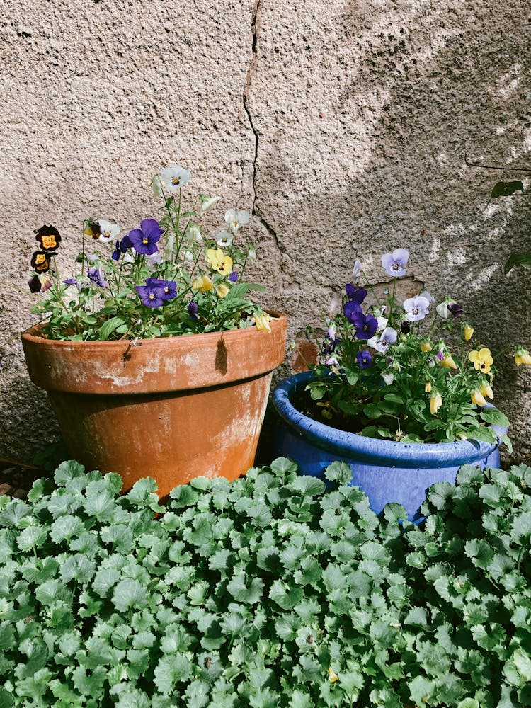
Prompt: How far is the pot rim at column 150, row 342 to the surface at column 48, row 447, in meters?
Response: 0.296 meters

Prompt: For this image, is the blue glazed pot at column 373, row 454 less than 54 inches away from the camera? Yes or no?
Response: yes

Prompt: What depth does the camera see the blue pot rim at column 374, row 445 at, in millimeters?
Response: Looks like 627 millimeters.

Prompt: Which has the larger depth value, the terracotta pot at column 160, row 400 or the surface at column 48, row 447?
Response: The surface at column 48, row 447 is deeper.

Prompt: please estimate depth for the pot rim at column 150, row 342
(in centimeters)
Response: The pot rim at column 150, row 342 sits about 60.3 centimeters away.

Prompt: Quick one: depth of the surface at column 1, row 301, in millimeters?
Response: It's about 788 millimeters away.

